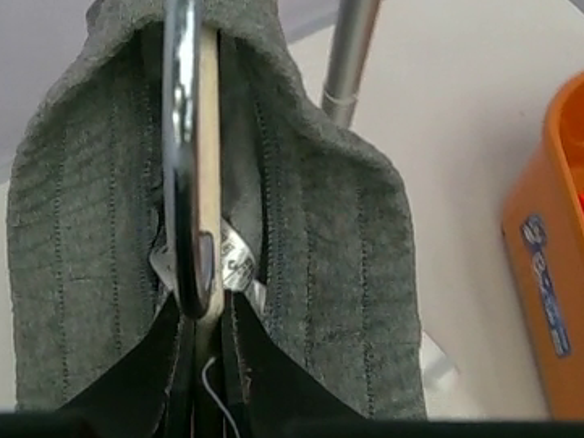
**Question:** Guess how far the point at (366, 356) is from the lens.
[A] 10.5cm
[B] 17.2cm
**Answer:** [B]

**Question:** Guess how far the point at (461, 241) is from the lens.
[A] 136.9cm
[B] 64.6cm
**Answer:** [B]

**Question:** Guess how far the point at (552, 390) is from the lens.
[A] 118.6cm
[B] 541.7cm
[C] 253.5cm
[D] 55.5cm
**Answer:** [D]

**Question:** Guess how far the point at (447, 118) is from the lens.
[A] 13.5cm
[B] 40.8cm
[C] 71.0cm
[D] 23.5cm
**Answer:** [C]

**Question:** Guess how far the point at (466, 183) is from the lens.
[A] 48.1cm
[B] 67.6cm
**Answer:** [B]

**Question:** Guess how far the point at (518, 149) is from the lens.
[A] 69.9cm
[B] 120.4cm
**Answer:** [A]

